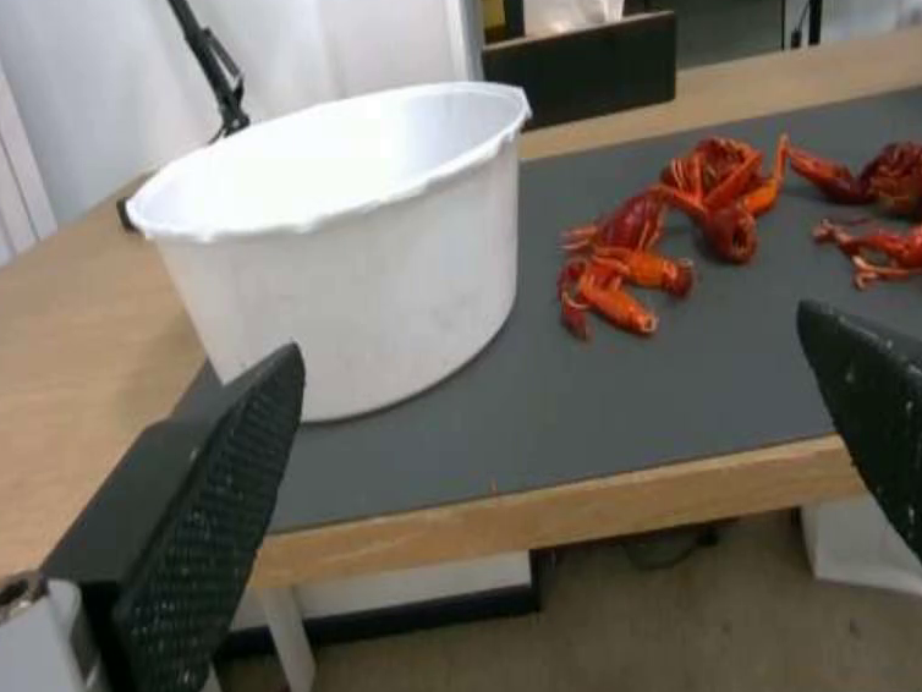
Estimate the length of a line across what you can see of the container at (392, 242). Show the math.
Physical span ~ 18.0 cm
Edges: (186, 307), (516, 204)
Span in the image = sqrt((516 - 186)**2 + (307 - 204)**2) = 346 px
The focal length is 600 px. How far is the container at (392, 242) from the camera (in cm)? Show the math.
Distance from the camera = focal length * physical span / span in the image = 600 * 18.0 / 346 = 31.2 cm
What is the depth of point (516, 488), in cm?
26.8
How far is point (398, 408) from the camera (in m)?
0.324
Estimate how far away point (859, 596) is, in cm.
113.3
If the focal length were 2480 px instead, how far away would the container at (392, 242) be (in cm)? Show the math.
Distance from the camera = focal length * physical span / span in the image = 2480 * 18.0 / 346 = 129.0 cm
